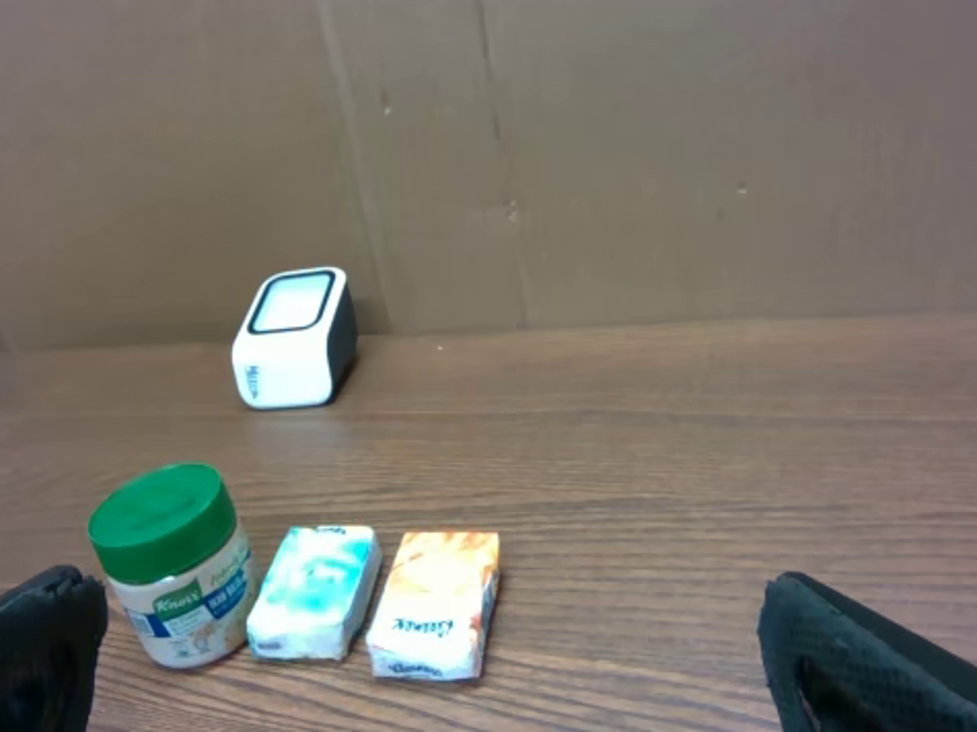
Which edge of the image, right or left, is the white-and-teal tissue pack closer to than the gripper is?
left

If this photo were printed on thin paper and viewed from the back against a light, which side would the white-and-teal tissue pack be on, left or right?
right

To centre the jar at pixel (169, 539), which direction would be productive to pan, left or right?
left

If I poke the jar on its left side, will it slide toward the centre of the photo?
yes

